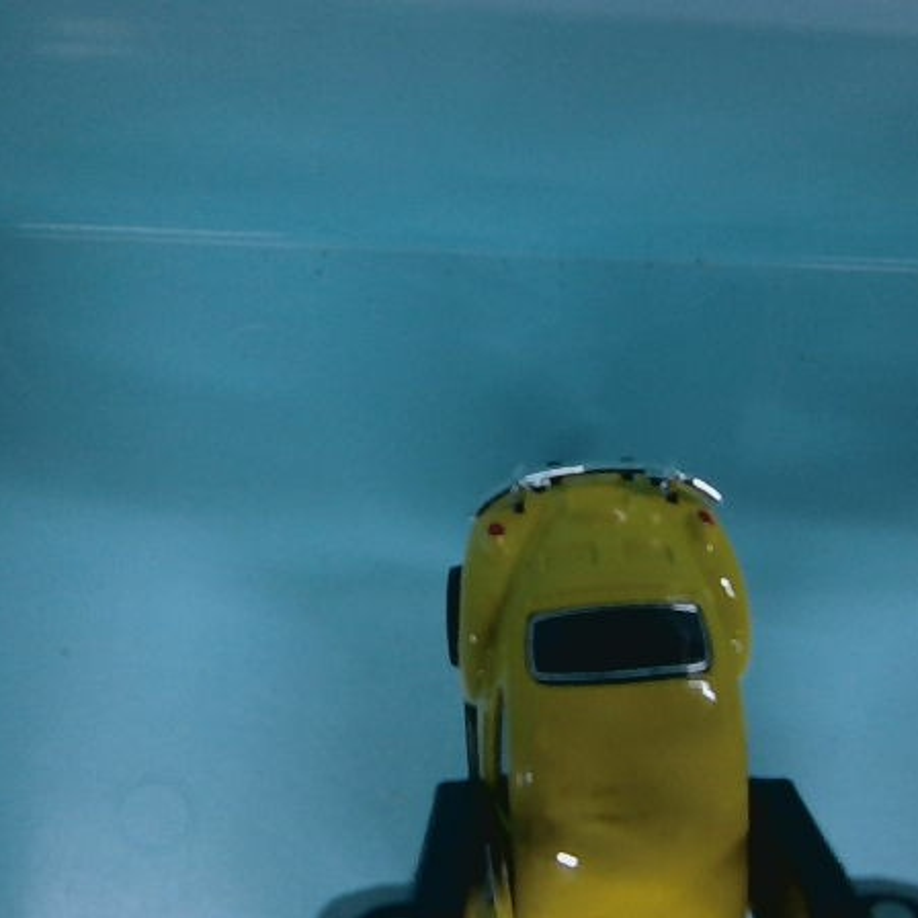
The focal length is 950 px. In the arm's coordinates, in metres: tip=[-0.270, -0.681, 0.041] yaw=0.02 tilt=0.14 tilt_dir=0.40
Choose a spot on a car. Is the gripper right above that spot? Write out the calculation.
Car: pixel (601, 630)
Going straight down, the gripper lands at: (578, 763)
Error right in the picture ~ -0.005 m (measured in the arm's xy plane; from this camera angle, the point appears right of the landing spot)
Error up in the picture ~ 0.039 m
Picture right, in the arm's axes = (cos(yaw), sin(yaw)) = (cos(0.02), sin(0.02)) = (1.000, 0.020)
Picture up, in the arm's axes = (-sin(yaw), cos(yaw)) = (-0.020, 1.000)
Move = error right * picture right + error up * picture up = -0.005 * (1.000, 0.020) + 0.039 * (-0.020, 1.000) = (-0.006, 0.039) m
Goal = tip + move = (-0.270, -0.681) + (-0.006, 0.039) = (-0.276, -0.642) m
Distance to move = sqrt((-0.006)**2 + 0.039**2) = 0.039 m
Lined up (within 0.02 m)? 0.039 >= 0.02, so no
